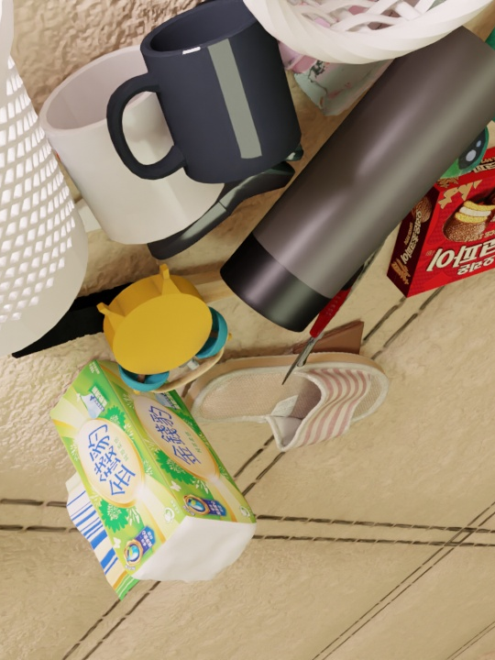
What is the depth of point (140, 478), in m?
0.69
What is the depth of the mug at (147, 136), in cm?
54.8
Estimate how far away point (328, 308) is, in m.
0.75
